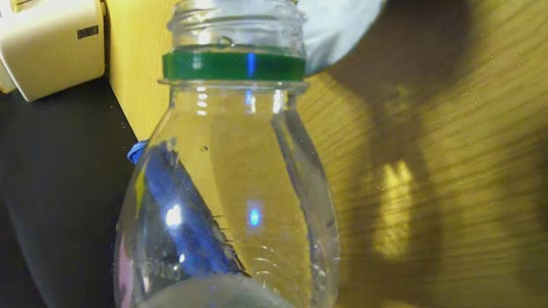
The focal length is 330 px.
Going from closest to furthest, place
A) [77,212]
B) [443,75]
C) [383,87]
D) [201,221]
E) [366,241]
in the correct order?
[201,221] → [443,75] → [383,87] → [366,241] → [77,212]

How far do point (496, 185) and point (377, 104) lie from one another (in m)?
0.070

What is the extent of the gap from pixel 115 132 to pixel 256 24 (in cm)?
50.7

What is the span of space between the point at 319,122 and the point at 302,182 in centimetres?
11.6

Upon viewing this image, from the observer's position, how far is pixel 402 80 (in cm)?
13.2

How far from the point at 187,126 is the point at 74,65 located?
49.4 cm

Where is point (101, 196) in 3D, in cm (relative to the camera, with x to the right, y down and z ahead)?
(-25.4, 7.2, 43.8)

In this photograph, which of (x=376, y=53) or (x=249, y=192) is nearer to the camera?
(x=249, y=192)

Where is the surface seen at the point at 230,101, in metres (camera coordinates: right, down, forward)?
(-0.009, -0.013, 0.073)

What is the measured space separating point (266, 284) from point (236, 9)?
73 millimetres

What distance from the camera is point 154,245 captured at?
0.070m

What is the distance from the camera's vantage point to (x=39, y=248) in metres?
0.348

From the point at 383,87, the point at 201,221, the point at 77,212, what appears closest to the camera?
the point at 201,221

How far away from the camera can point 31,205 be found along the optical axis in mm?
368

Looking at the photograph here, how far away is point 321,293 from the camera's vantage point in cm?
7.9

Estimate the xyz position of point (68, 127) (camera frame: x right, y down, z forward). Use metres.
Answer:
(-0.329, -0.050, 0.459)

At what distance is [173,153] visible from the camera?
2.83 inches

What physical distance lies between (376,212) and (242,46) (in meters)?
0.142

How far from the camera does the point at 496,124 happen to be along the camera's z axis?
10.7 cm

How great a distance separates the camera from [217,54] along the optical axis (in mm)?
70

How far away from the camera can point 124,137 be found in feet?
1.683

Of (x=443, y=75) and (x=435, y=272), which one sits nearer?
(x=443, y=75)
